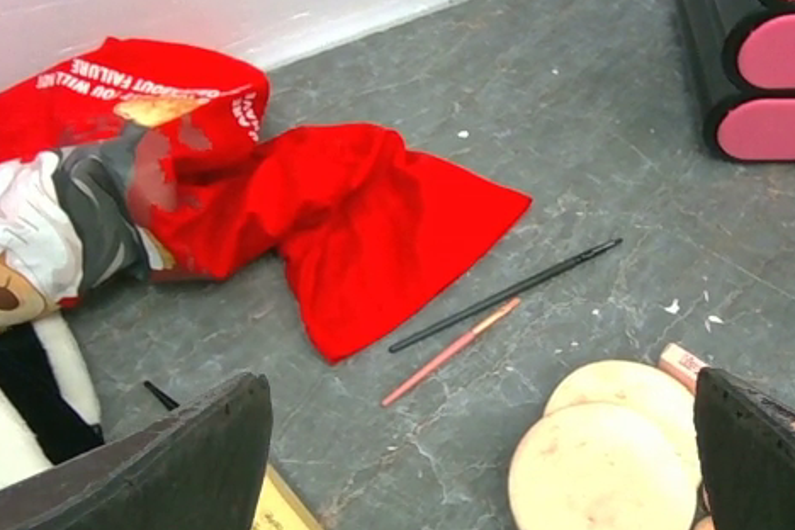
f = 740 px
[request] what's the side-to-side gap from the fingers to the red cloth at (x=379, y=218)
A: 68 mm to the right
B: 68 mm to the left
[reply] B
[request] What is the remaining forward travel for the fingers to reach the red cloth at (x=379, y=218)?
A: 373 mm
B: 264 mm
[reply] B
